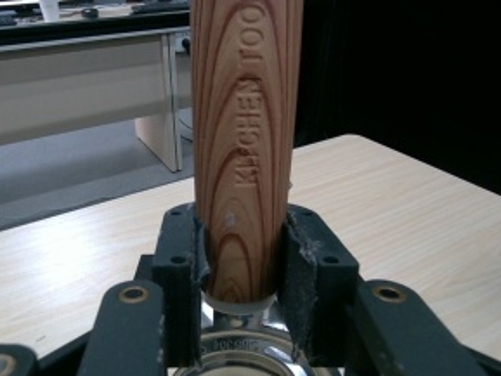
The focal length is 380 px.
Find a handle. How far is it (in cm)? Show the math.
Location: (245, 148)
Edges: (195, 152), (292, 152)
Size in pixels = 292 - 195 = 97 px
Real size ≈ 2.4 cm
Distance from the camera = focal length · real size / size in pixels = 380 · 2.4 / 97 = 9.4 cm
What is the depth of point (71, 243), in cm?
46.2
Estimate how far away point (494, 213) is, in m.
0.507
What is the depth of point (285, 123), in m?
0.088
